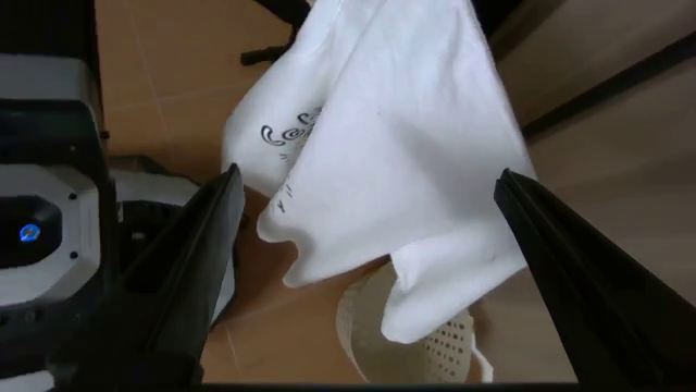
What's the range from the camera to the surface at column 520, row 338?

104.1 cm.

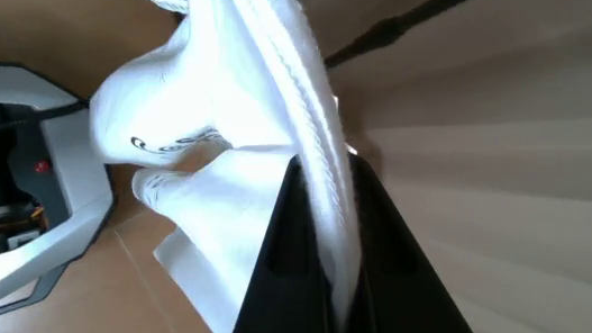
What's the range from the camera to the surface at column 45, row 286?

85.1 cm.

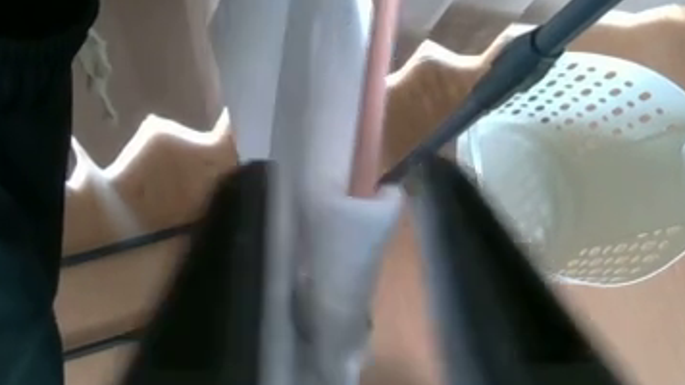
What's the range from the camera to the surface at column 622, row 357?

126.2 cm.

